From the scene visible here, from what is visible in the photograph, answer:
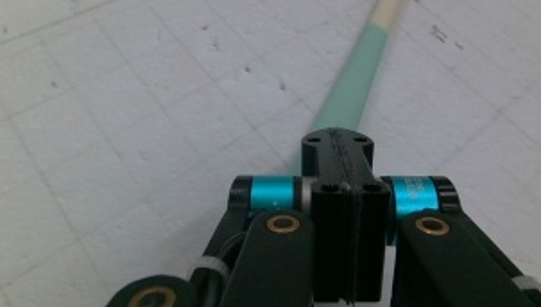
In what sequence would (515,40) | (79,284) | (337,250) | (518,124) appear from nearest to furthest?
(337,250), (79,284), (518,124), (515,40)

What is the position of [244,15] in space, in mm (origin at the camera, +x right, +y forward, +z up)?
(-10, 155, 55)

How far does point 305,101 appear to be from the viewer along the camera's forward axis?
13.7 cm

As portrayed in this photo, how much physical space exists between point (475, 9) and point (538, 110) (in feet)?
0.183

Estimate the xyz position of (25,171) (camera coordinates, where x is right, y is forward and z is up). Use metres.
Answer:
(-0.071, 0.118, -0.005)

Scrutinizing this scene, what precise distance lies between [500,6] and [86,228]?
0.191m

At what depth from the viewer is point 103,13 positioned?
0.150 m

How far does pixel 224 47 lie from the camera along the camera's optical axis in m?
0.146

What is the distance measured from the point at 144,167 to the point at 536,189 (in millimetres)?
129

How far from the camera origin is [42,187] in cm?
11.6

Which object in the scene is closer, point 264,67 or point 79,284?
point 79,284

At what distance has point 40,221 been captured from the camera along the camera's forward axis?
11.1 cm

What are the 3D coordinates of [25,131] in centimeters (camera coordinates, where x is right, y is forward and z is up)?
(-7.5, 12.4, 0.7)

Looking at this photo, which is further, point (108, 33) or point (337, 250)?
point (108, 33)

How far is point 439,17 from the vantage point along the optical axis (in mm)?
164

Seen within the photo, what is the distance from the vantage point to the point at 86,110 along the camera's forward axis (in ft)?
0.424

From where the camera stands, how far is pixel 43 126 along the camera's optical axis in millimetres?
125

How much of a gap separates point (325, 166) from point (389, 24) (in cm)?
10.8

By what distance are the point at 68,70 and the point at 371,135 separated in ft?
0.347

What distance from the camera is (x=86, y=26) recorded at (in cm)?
14.6

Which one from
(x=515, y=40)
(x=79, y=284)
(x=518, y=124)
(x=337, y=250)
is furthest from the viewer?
(x=515, y=40)

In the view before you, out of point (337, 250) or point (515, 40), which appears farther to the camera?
point (515, 40)

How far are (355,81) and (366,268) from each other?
0.281 ft
